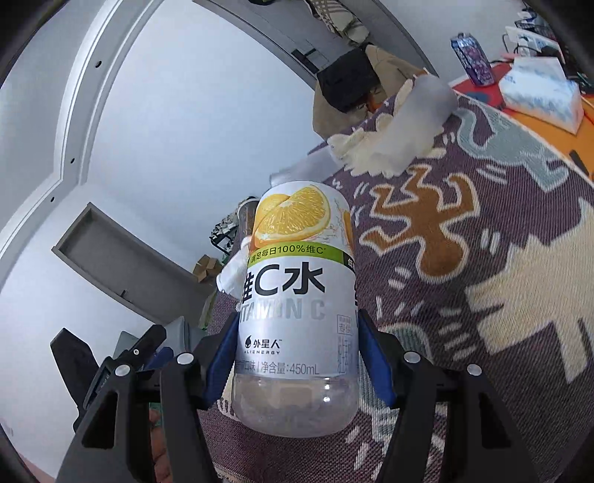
(1) Which has the larger distance to the camera, the spot at (315, 275) or the spot at (275, 73)?
Solution: The spot at (275, 73).
(2) Which is farther out, the spot at (126, 108) or the spot at (262, 397)?
Solution: The spot at (126, 108).
(3) What's the depth of the spot at (484, 287) in this frame (centimetres)? Round it. Spell it out.
Solution: Fourteen centimetres.
(4) Give the depth of the spot at (156, 280) relative to the camera. In centimetres, please. Round it. Spell it out.
Solution: Two hundred thirty-nine centimetres.
